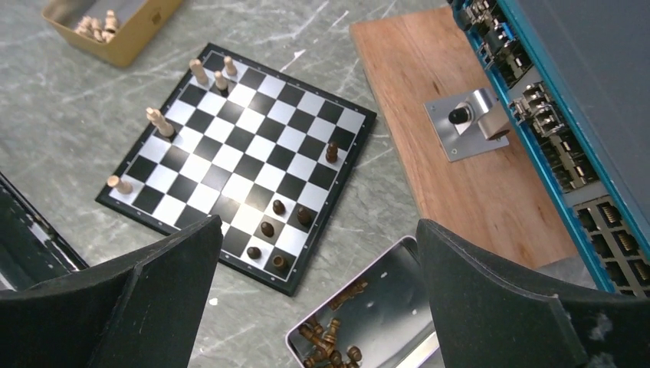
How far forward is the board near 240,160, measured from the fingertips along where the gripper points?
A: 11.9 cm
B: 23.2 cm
B
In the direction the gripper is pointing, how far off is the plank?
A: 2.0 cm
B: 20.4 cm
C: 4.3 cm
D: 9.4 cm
B
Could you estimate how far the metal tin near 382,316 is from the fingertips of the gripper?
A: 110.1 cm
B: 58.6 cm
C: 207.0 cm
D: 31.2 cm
D
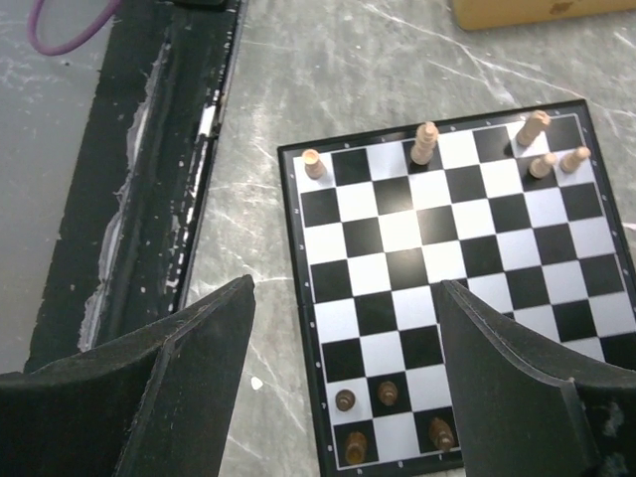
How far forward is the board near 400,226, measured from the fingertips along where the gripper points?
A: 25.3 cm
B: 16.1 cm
B
